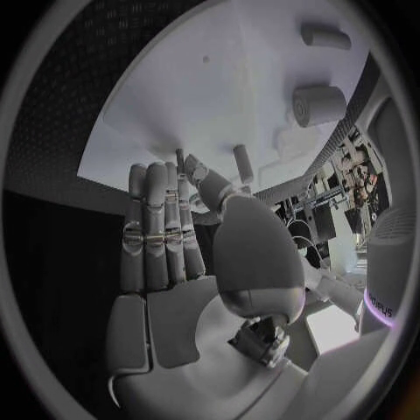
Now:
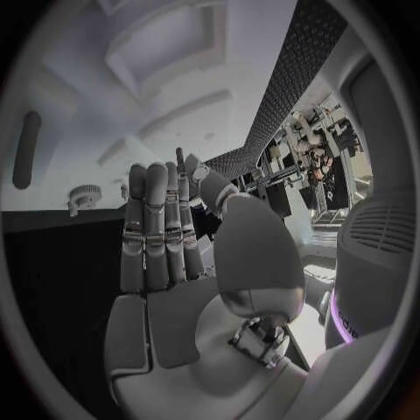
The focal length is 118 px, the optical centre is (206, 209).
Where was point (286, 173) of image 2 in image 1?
[331, 194]
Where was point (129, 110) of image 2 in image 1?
[266, 157]
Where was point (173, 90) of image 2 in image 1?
[287, 152]
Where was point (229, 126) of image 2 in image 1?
[300, 165]
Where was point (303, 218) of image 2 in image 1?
[347, 242]
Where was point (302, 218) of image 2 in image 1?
[347, 242]
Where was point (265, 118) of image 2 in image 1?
[319, 158]
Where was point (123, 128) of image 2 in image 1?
[258, 164]
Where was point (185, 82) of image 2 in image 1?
[292, 149]
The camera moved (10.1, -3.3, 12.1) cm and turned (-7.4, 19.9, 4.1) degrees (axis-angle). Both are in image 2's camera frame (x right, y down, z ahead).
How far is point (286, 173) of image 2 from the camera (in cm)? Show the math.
Match in image 1: (331, 194)
Lens distortion: too large to triangulate
Depth ≈ 101.2 cm
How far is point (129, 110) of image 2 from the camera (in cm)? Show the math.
Match in image 1: (266, 157)
Lens distortion: too large to triangulate
Depth ≈ 7.7 cm
